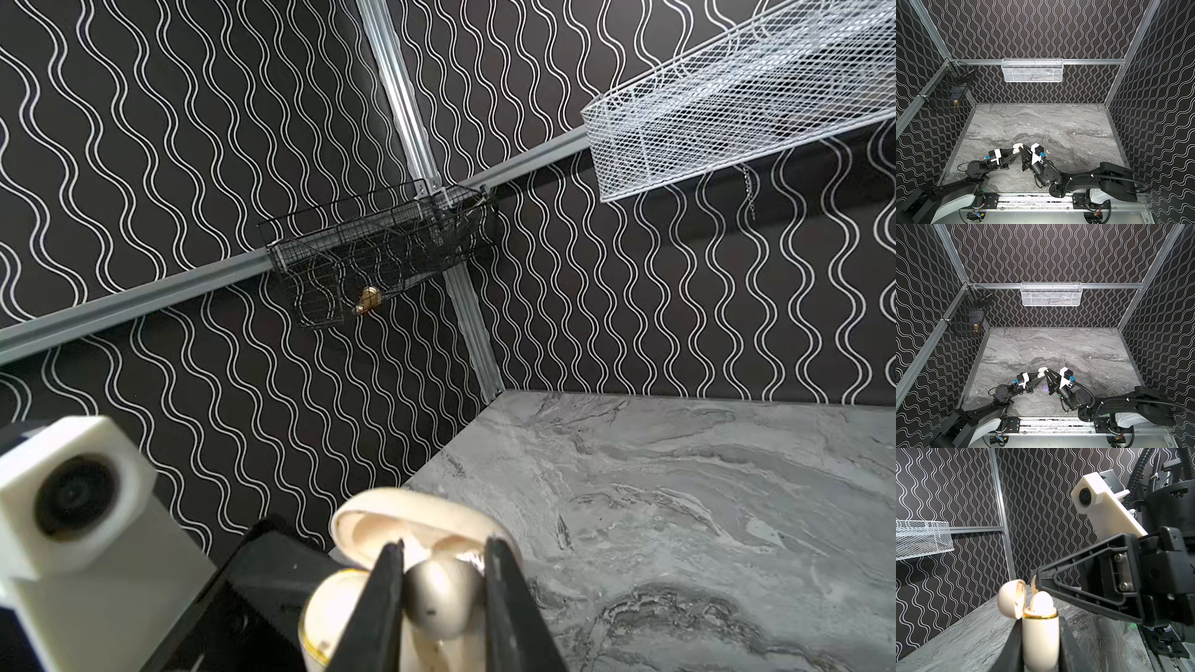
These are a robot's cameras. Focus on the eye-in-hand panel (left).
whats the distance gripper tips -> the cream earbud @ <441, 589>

Around 0.6 centimetres to the cream earbud @ <441, 589>.

